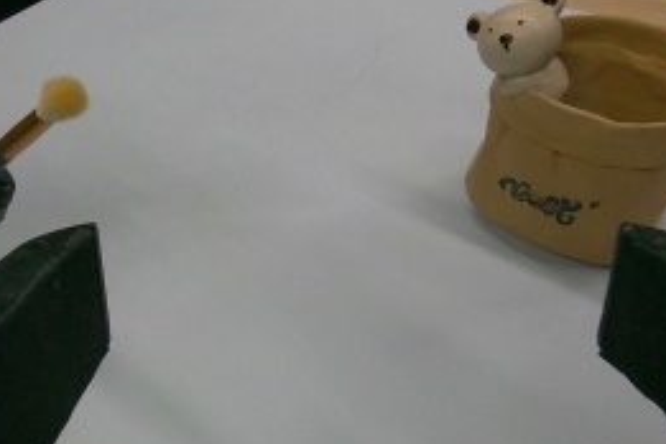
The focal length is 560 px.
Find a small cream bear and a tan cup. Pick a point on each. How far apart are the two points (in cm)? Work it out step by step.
Small cream bear: pixel (516, 34), depth ≈ 18.4 cm
Tan cup: pixel (580, 169), depth ≈ 19.6 cm
Difference in the image plane ≈ 5.2 cm
Depth difference = 19.6 - 18.4 = 1.2 cm
Total distance = √(difference in the image plane² + depth difference²) = √(5.2² + 1.2²) = 5.3 cm
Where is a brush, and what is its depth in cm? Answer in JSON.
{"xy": [65, 100], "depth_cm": 15.1}
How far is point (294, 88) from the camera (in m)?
0.360
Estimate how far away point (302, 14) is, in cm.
42.8
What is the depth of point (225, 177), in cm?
31.1
